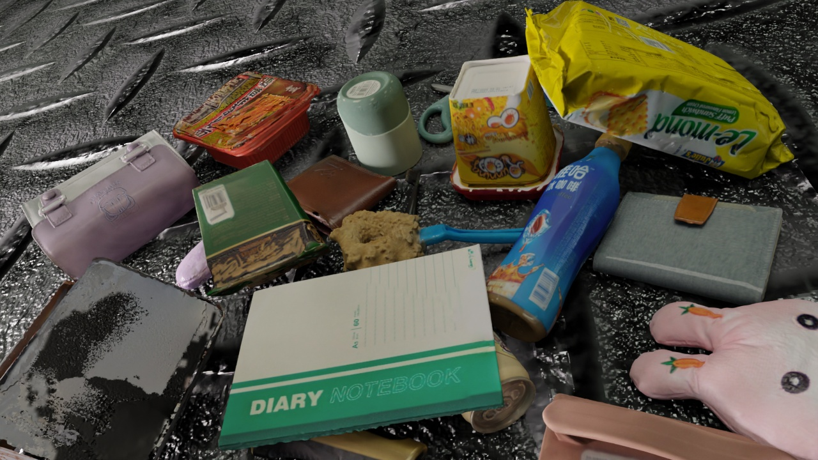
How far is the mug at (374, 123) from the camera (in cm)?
72.4
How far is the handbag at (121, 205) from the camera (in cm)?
76.8
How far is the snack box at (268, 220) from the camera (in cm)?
58.7
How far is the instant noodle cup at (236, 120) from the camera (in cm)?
83.6
